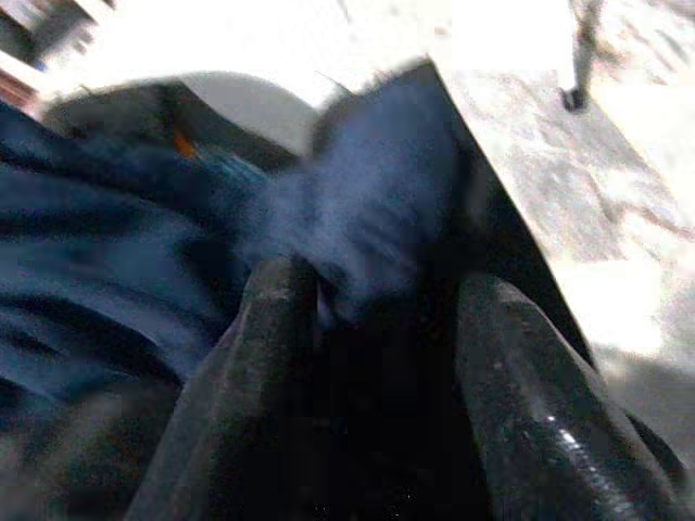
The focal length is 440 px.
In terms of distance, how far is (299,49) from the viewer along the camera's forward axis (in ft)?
3.27

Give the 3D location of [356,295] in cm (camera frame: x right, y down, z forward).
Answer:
(0.1, 0.7, 8.8)

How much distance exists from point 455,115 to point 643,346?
23.34 inches

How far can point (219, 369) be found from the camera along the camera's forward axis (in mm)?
62

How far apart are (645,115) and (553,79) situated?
0.488 feet

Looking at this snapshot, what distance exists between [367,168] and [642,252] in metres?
0.62

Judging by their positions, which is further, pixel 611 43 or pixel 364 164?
pixel 611 43

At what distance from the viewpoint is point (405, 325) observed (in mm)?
90

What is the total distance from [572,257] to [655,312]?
11.9 cm

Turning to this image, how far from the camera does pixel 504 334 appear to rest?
0.227 ft

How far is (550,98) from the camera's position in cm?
70.0

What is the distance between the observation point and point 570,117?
67.6cm

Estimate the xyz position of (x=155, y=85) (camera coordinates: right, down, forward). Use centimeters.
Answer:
(-10.2, -9.2, 23.0)

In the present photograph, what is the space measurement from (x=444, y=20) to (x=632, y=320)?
0.63 metres

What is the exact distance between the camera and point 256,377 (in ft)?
0.20

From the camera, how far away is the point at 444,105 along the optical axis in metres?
0.10

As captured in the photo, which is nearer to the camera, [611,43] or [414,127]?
[414,127]

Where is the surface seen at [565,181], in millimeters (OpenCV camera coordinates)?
(319, -117, 653)

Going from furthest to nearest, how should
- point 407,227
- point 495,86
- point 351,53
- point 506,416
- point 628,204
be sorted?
point 351,53
point 495,86
point 628,204
point 407,227
point 506,416

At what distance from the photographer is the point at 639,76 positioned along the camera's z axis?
652mm

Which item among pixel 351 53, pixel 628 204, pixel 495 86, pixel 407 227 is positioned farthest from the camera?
pixel 351 53

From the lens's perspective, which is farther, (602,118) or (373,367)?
(602,118)

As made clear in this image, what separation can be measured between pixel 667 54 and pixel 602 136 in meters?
0.15
